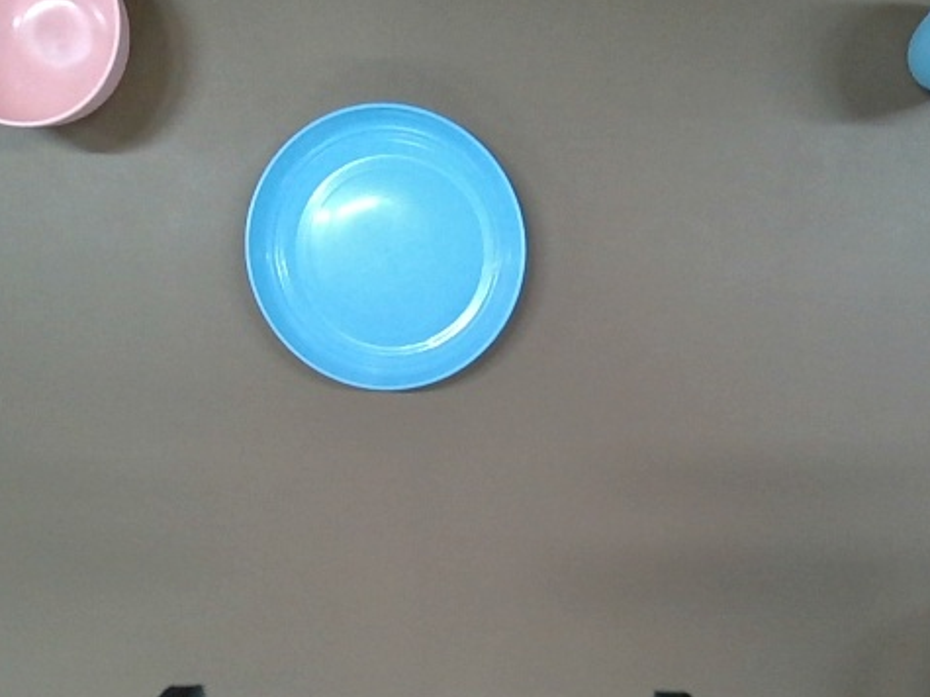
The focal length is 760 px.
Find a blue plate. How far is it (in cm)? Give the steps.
Position in the image: (384, 224)
Endpoints: (386, 104), (386, 388)
Size in pixels = 388 − 104 = 284 px
True size ≈ 20.0 cm
Depth = focal length × true size / size in pixels = 760 × 20.0 / 284 = 53.5 cm
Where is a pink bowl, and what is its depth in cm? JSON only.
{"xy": [22, 40], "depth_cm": 51.7}
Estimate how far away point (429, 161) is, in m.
0.541
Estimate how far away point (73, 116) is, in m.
0.495
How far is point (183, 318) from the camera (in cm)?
56.9
